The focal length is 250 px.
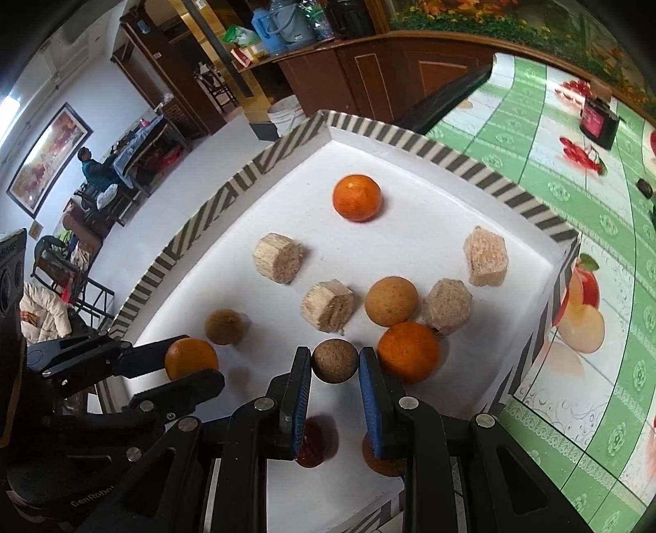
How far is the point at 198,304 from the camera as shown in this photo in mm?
182

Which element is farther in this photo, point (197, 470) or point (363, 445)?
point (363, 445)

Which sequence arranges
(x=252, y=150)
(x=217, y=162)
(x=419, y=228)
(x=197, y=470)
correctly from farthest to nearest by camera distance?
(x=217, y=162) → (x=252, y=150) → (x=419, y=228) → (x=197, y=470)

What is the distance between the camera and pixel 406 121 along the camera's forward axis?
224 millimetres

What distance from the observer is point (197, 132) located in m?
2.630

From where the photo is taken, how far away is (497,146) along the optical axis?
0.178m

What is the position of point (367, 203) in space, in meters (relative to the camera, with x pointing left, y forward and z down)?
(-0.024, 0.152, -0.056)

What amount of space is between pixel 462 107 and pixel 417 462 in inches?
13.43

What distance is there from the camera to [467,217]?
0.489 ft

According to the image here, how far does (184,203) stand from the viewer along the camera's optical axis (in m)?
1.943

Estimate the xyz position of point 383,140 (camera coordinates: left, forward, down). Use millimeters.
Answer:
(-41, 169, -118)

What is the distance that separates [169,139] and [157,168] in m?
0.447

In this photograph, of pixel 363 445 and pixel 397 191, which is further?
pixel 397 191

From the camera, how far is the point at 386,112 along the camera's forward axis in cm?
108.0

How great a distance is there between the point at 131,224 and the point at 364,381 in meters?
3.540

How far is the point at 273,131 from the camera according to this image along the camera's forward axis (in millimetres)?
1665

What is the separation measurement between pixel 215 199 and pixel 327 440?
186 mm

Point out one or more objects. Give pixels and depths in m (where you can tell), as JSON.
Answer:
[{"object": "dark red fruit", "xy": [314, 447], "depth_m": 0.111}, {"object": "green patterned tablecloth", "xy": [533, 156]}, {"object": "white tray", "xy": [246, 176], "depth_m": 0.182}, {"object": "small brown round fruit", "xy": [334, 361], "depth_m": 0.112}, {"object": "tan round fruit", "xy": [391, 301], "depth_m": 0.121}, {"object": "orange", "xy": [190, 356], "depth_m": 0.123}]
